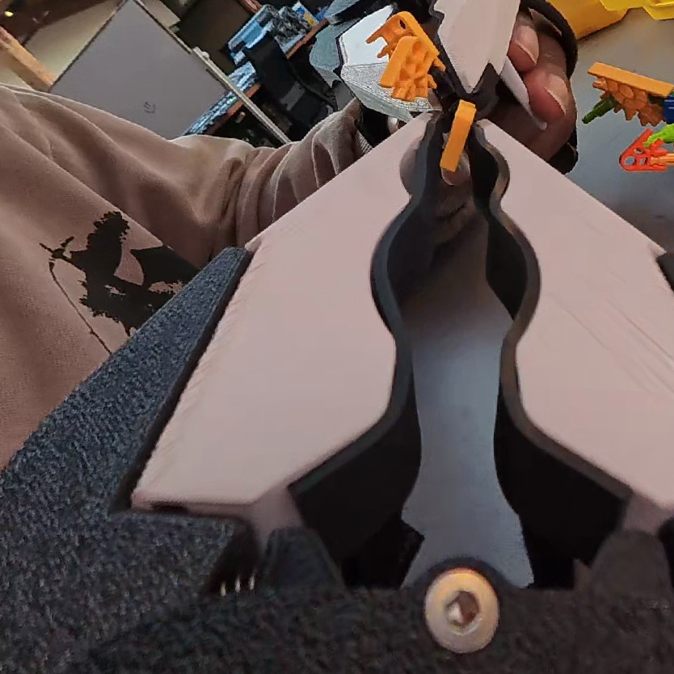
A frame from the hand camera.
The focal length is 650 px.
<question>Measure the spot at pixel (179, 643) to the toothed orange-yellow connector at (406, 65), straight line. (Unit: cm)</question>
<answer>11.8 centimetres</answer>
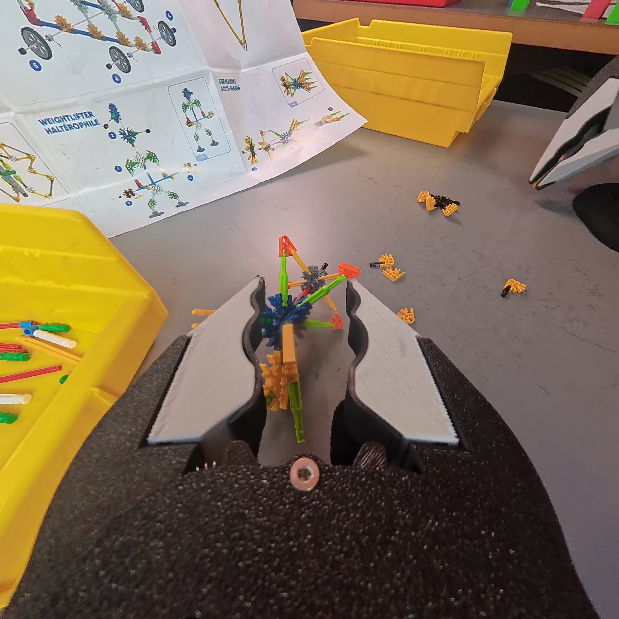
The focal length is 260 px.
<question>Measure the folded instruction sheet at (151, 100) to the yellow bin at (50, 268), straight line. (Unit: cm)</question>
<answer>22.8 centimetres</answer>
